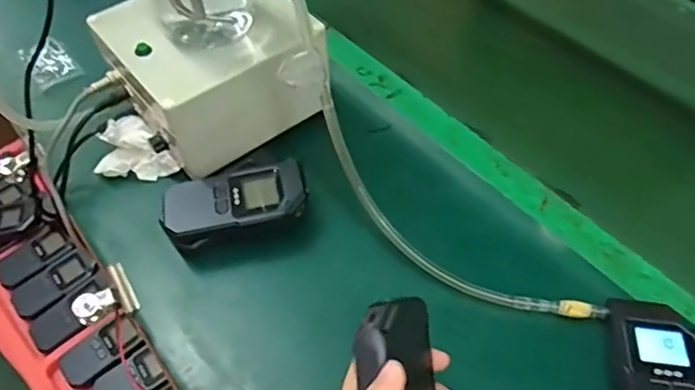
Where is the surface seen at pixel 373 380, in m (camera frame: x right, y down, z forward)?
(0.013, 0.096, 0.285)

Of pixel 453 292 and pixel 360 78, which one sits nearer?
pixel 453 292

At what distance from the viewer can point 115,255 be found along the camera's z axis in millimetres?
467

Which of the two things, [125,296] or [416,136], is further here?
[416,136]

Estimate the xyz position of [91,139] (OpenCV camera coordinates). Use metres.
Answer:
(-0.236, -0.051, 0.506)

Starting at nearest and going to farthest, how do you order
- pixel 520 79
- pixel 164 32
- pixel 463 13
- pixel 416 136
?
pixel 164 32 → pixel 416 136 → pixel 520 79 → pixel 463 13

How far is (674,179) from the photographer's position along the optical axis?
0.602 meters

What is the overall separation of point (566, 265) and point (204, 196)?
0.296 metres

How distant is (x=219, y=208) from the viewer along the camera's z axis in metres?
0.450

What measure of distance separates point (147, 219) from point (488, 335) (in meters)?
0.307

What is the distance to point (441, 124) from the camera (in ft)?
1.780

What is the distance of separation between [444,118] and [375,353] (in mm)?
314

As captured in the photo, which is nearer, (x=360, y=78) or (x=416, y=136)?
(x=416, y=136)

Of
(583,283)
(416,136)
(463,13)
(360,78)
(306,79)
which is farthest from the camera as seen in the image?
(463,13)

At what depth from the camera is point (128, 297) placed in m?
0.446

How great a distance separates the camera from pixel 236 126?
0.490 metres

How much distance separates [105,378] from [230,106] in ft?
1.264

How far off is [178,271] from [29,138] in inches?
8.46

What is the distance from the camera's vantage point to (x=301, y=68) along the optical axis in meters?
0.374

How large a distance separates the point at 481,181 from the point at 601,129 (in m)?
0.238

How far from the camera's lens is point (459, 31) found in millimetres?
823

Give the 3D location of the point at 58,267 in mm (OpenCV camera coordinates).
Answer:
(-388, 97, 738)

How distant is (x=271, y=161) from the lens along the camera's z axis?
482 millimetres
